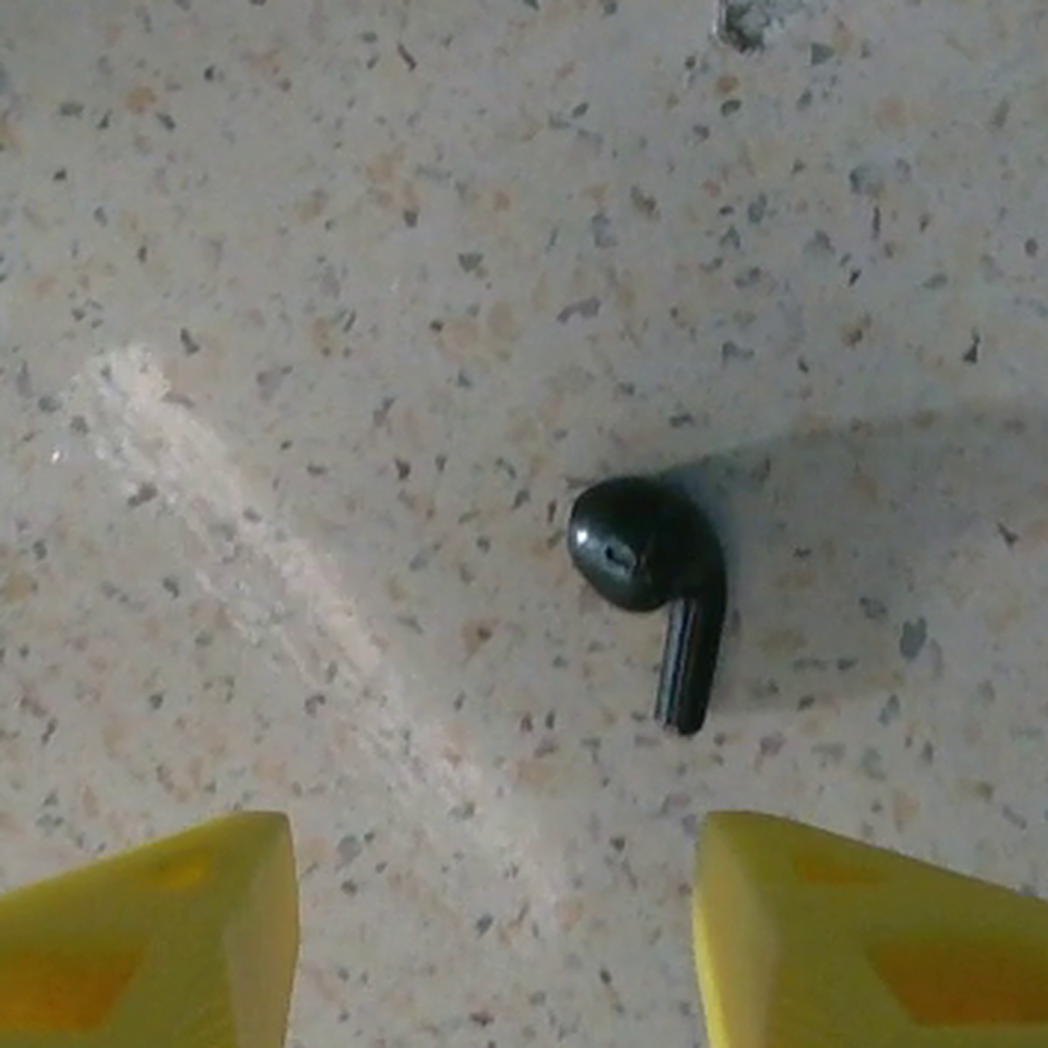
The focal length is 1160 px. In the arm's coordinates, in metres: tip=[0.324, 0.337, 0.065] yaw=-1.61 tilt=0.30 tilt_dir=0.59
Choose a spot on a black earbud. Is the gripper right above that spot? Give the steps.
Black earbud: pixel (643, 543)
Where the gripper would land: (566, 625)
Gap right in the picture ≈ 0.009 m
Gap up in the picture ≈ 0.014 m
Picture right, in the arm's axes = (cos(yaw), sin(yaw)) = (cos(-1.61), sin(-1.61)) = (-0.039, -0.999)
Picture up, in the arm's axes = (-sin(yaw), cos(yaw)) = (0.999, -0.039)
Move = gap right · picture right + gap up · picture up = 0.009 · (-0.039, -0.999) + 0.014 · (0.999, -0.039) = (0.014, -0.010) m
Target = tip + move = (0.324, 0.337) + (0.014, -0.010) = (0.338, 0.327) m
Length of the move = √(0.014² + (-0.010)²) = 0.017 m
Lined up (within 0.02 m)? 0.017 < 0.02, so yes
